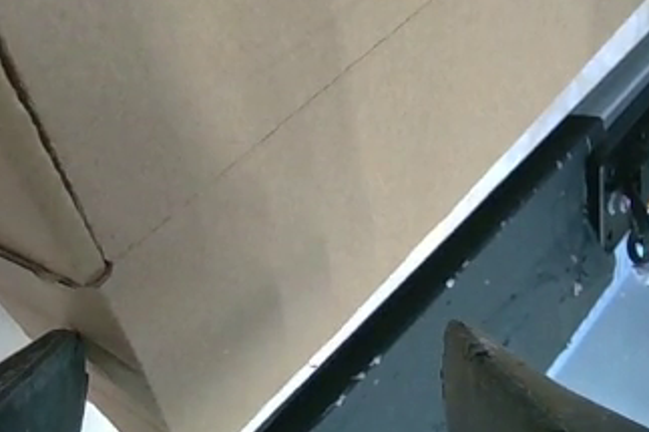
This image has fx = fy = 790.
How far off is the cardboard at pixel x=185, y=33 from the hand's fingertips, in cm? 6 cm.
